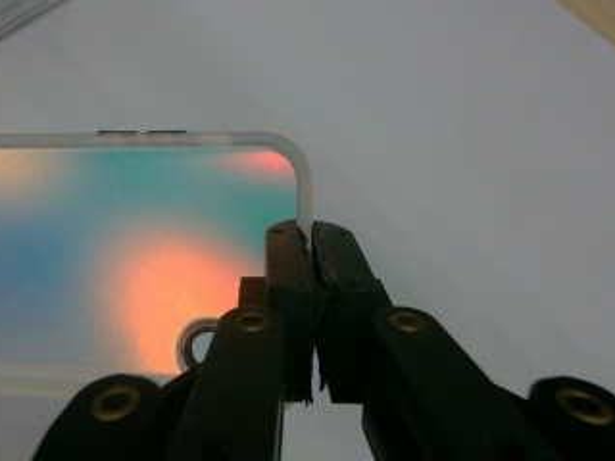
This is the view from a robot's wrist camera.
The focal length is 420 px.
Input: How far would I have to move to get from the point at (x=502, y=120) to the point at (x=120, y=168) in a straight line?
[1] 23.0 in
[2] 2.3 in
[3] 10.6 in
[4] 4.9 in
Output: 3
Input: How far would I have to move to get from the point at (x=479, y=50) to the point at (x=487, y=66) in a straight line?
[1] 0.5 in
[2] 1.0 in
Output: 1
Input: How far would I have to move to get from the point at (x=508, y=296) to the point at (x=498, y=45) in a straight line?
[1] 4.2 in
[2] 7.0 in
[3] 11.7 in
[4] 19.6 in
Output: 2
